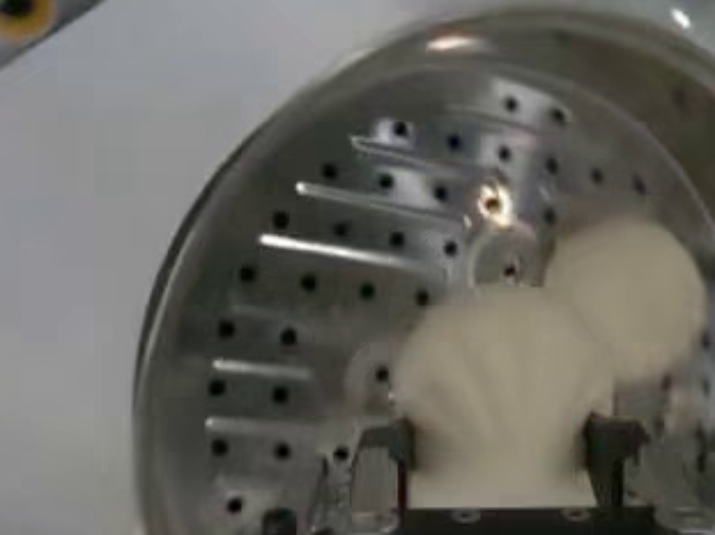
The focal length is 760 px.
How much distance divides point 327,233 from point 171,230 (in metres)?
0.16

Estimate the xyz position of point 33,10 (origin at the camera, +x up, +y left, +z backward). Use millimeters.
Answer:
(284, 352, -889)

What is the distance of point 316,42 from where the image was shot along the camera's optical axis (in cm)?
46.6

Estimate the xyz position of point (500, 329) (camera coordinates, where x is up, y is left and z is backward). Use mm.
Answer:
(-20, -47, -245)

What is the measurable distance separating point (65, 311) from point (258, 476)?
18.0 cm

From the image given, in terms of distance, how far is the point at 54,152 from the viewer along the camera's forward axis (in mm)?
434

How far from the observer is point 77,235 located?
437 mm

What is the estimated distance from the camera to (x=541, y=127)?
338mm

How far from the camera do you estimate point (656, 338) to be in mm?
336

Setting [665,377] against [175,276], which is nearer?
[175,276]

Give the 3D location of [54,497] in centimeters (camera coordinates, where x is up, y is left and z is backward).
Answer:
(-12.4, 16.2, -43.7)

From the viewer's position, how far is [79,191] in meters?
0.44

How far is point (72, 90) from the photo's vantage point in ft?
1.43

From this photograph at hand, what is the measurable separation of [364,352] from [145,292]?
173 millimetres

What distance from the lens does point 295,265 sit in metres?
0.31

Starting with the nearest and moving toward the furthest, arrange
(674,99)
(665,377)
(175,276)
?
(175,276) → (674,99) → (665,377)

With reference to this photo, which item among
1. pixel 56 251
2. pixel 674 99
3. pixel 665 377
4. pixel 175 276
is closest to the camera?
pixel 175 276

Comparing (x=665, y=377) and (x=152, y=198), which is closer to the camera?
(x=665, y=377)

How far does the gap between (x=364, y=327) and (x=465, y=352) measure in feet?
0.27

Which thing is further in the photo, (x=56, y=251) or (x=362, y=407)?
(x=56, y=251)

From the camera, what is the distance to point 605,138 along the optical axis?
0.35 meters

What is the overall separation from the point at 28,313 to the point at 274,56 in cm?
19.7

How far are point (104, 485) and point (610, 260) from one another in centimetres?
30.2
